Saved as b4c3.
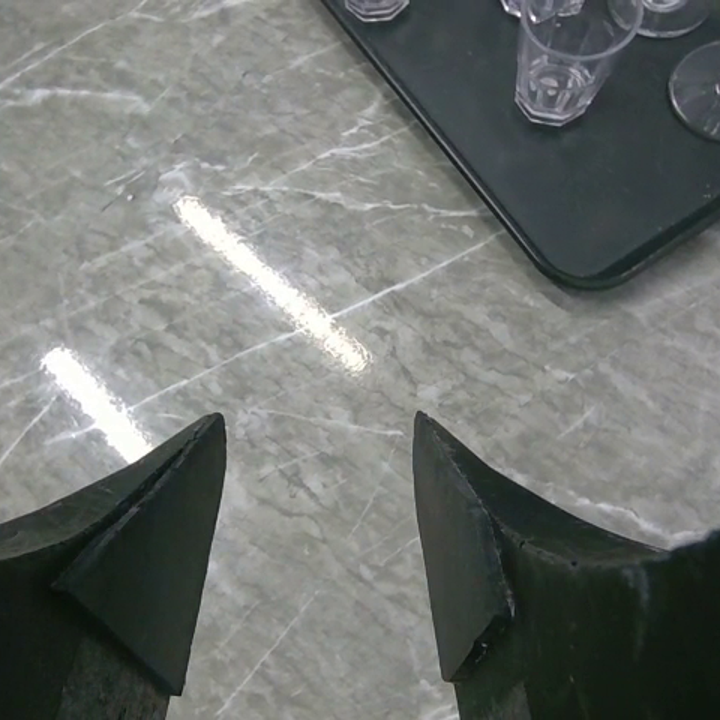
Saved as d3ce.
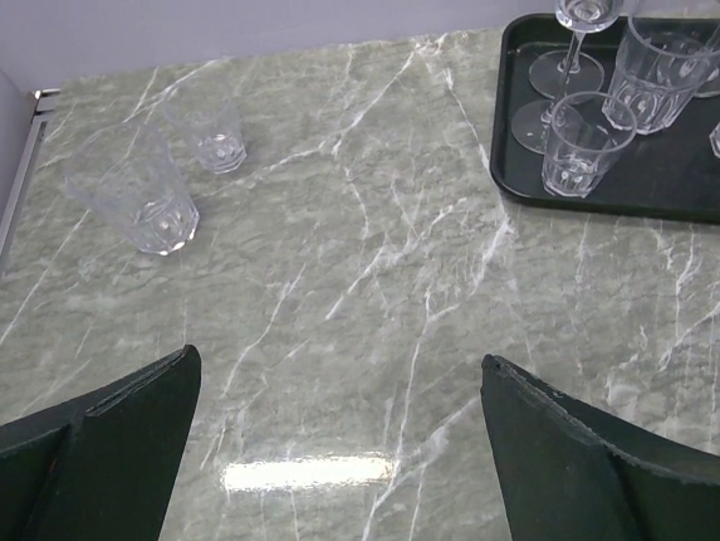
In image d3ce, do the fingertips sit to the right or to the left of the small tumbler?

Left

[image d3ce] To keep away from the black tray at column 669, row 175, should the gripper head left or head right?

Left

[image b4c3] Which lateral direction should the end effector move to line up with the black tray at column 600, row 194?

Right

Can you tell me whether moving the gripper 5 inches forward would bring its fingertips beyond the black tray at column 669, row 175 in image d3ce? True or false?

False

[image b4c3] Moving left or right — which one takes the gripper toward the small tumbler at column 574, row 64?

Right

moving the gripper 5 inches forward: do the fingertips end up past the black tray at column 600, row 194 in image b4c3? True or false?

False

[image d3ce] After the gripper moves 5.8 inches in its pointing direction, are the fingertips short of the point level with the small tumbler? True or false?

True

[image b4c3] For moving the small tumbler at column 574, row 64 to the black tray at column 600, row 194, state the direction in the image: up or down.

Down

